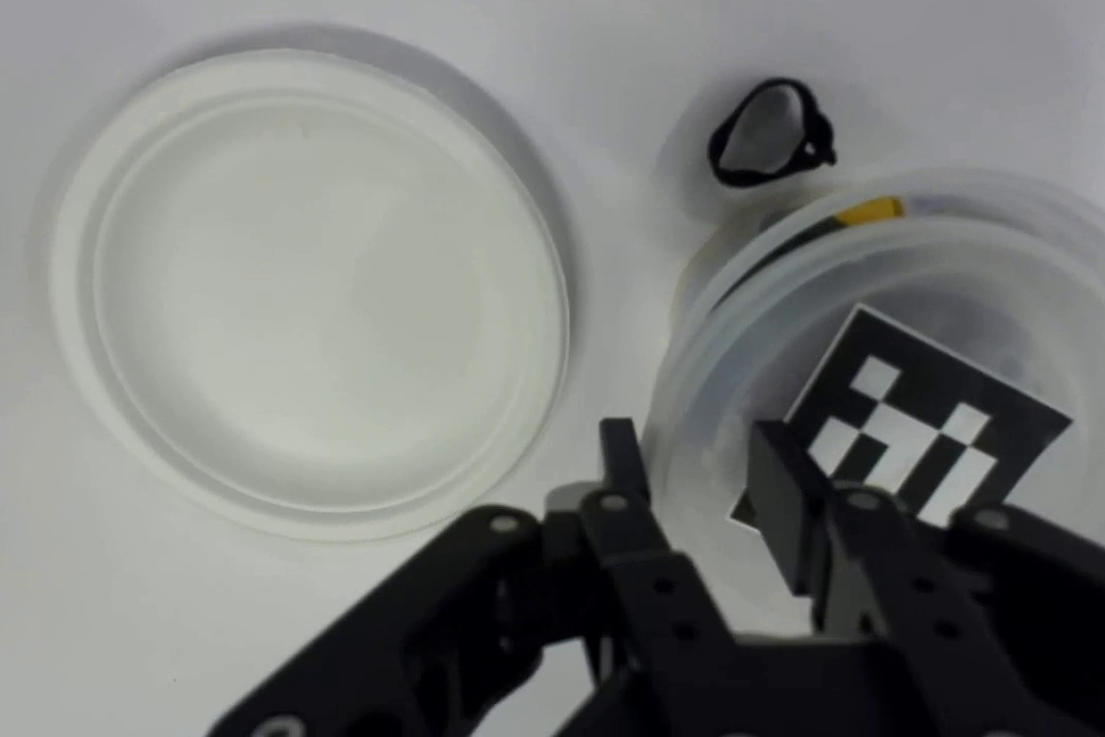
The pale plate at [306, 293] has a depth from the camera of twenty-three centimetres.
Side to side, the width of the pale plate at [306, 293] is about fifteen centimetres.
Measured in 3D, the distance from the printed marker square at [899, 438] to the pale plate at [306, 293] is seventeen centimetres.
